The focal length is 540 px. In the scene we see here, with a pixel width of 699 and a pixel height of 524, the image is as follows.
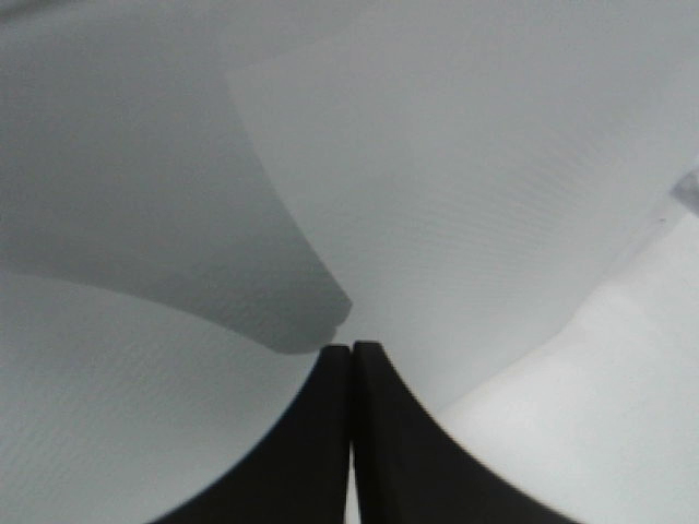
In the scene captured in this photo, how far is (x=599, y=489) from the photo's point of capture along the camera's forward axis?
0.804 feet

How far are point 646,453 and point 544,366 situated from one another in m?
0.057

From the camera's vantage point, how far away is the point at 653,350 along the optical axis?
0.284m

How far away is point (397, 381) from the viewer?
0.096 m

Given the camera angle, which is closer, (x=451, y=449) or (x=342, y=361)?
(x=451, y=449)

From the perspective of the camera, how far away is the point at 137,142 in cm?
7.5

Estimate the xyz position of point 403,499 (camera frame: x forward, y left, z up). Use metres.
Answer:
(0.062, -0.006, -0.030)

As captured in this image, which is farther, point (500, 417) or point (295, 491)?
point (500, 417)

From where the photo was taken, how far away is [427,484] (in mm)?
66

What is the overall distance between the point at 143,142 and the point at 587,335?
274mm

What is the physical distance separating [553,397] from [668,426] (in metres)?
0.054

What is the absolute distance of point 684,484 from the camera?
24.5 centimetres

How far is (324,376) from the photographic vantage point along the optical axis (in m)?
0.098

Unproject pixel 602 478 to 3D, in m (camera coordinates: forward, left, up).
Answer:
(0.247, -0.116, -0.109)

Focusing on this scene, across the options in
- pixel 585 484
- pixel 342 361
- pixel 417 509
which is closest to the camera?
pixel 417 509

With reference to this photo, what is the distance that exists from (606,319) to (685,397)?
0.051m

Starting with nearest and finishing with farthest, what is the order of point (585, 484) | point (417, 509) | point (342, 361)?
point (417, 509) < point (342, 361) < point (585, 484)

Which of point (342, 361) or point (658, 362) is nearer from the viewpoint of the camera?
point (342, 361)

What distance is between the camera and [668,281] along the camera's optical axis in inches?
12.14

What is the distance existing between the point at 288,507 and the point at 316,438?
0.059ft

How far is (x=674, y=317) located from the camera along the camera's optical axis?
0.964 ft

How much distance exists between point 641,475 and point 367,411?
222mm

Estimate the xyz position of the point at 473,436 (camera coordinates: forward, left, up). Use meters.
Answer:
(0.262, -0.061, -0.096)
